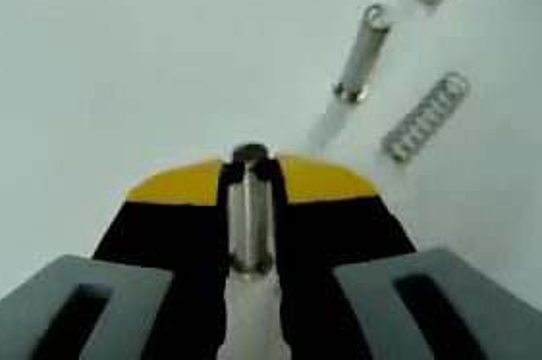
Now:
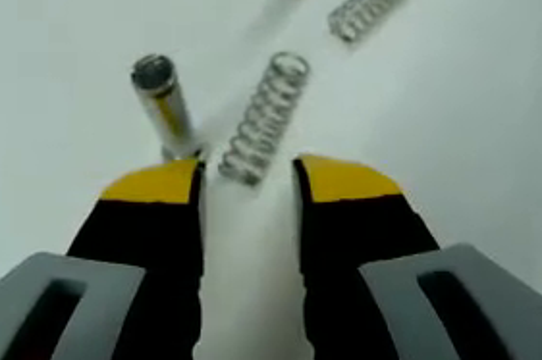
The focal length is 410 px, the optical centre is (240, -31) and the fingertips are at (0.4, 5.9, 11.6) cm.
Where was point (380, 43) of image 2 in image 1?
[430, 155]
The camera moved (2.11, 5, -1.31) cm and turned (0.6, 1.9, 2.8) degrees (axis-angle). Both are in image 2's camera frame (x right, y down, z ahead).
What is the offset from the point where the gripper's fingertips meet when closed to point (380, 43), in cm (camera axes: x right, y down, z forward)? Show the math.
In image 1: (430, 155)
Lens distortion: too large to triangulate
Depth ≈ 17.0 cm
Right of the camera ≈ 6.2 cm
Down from the camera ≈ 3.3 cm
From the fingertips = (right, down, depth) - fingertips = (6.2, 3.3, 17.0) - (0.4, 5.9, 11.6) = (5.8, -2.6, 5.4) cm
Between the fingers? no
